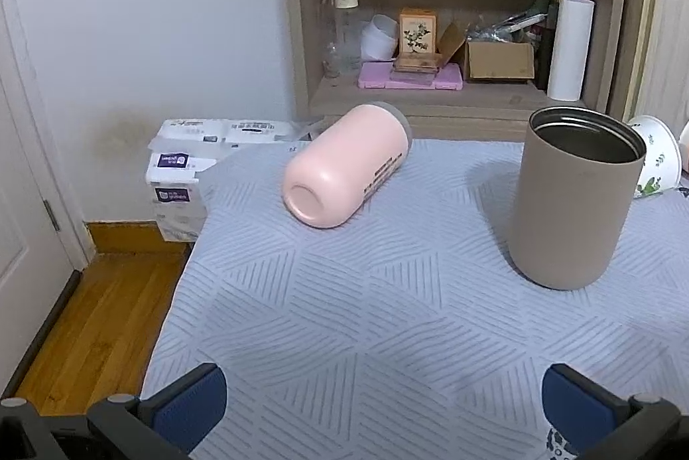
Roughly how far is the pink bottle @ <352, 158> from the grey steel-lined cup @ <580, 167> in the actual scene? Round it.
Roughly 17cm

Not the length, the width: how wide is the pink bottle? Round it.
Roughly 6cm

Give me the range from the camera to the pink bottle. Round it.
Roughly 36cm

